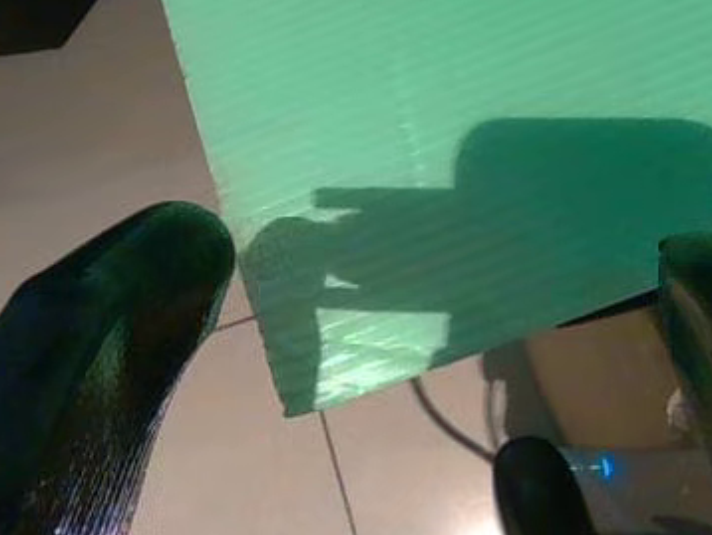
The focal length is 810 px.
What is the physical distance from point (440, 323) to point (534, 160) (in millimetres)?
33

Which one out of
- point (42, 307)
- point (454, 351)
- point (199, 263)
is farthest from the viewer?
point (454, 351)

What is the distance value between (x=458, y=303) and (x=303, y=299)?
2.6 cm

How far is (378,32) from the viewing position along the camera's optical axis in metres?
0.151

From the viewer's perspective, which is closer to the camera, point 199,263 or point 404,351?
point 199,263

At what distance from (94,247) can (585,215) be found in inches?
3.28

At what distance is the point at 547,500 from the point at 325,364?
1.685ft

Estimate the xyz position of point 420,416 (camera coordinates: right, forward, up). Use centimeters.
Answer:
(5.2, 67.2, -12.0)

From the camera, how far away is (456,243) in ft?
0.450

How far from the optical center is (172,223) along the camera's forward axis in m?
0.097

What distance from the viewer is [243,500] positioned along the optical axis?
69.4cm

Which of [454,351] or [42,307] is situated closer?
[42,307]

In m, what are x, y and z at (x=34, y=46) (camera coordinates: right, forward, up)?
(-0.336, 0.826, 0.231)

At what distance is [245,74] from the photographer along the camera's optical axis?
15.4cm

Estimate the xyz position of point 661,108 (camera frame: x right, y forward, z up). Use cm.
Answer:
(5.3, 13.8, 2.8)

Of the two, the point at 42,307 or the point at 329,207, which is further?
the point at 329,207

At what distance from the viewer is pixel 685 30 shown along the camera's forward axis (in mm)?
140

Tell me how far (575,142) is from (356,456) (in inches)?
22.38

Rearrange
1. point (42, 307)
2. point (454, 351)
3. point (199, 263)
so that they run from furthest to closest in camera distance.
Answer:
1. point (454, 351)
2. point (199, 263)
3. point (42, 307)

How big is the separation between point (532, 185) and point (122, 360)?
0.275 ft

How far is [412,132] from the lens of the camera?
0.144 metres

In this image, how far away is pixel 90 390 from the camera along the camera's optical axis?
0.232 ft

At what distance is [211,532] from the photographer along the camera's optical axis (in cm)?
69.7
